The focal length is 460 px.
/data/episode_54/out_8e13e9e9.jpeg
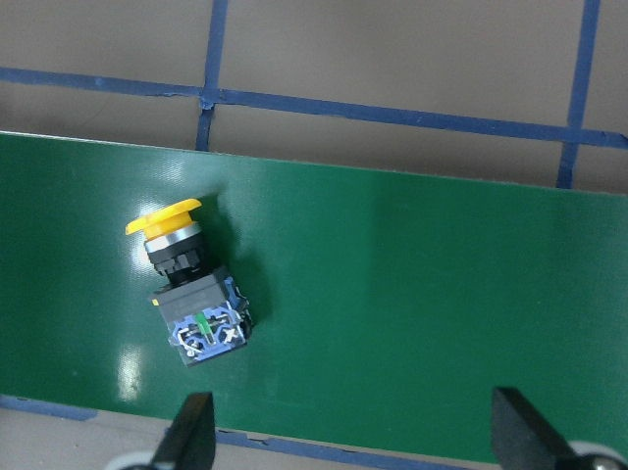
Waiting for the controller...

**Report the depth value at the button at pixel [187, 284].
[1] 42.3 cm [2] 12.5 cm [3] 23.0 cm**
[3]

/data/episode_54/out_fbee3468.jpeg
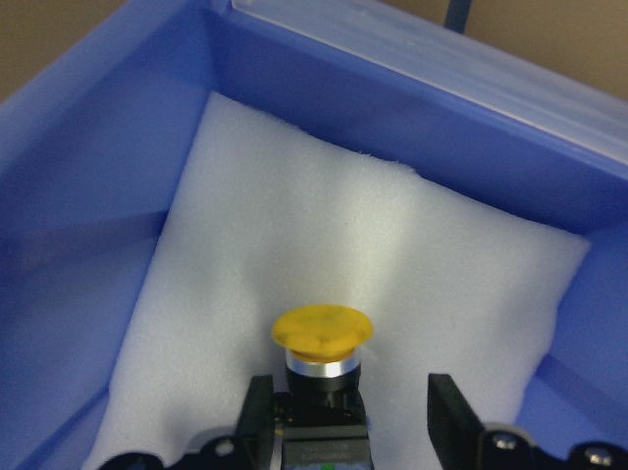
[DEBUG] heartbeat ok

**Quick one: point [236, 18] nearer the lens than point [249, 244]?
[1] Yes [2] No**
[1]

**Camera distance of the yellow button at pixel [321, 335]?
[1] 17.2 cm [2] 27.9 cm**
[1]

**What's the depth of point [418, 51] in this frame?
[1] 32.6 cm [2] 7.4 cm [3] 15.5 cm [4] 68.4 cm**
[3]

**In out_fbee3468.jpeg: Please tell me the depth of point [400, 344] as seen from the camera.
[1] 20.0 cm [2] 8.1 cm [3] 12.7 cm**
[1]

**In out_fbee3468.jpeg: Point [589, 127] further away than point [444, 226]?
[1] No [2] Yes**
[1]

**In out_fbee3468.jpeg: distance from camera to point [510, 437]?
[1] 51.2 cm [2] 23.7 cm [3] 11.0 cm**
[3]

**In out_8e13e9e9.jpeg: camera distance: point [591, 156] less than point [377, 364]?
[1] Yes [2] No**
[2]

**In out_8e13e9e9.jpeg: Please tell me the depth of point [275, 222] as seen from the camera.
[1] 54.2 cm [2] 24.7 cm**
[2]

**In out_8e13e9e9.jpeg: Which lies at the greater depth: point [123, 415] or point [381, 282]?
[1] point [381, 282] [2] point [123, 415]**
[2]

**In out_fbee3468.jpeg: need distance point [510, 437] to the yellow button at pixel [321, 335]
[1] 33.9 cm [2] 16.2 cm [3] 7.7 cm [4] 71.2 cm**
[3]

